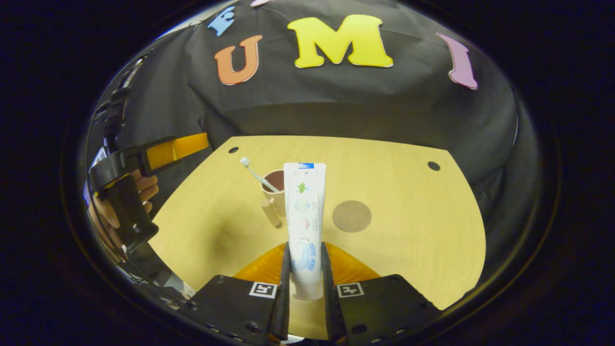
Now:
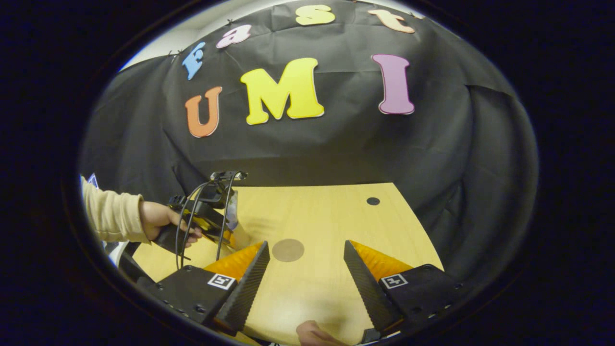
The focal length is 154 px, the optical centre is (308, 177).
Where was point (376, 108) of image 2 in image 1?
[447, 74]
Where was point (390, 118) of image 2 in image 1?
[458, 88]
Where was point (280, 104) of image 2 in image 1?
[340, 49]
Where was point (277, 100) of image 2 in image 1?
[336, 46]
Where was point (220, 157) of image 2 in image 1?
[258, 103]
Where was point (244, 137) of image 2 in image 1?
[291, 81]
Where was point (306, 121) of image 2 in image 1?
[371, 69]
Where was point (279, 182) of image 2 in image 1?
[331, 133]
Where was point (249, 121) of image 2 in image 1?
[298, 64]
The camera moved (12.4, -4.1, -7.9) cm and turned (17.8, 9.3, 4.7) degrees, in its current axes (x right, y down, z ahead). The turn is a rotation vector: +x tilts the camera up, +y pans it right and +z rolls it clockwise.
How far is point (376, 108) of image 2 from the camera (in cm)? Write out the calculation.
Same point in image 1: (447, 74)
Lens distortion: too large to triangulate
Depth: about 49.6 cm
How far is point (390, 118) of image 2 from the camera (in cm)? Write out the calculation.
Same point in image 1: (458, 88)
Lens distortion: too large to triangulate
Depth: about 50.6 cm
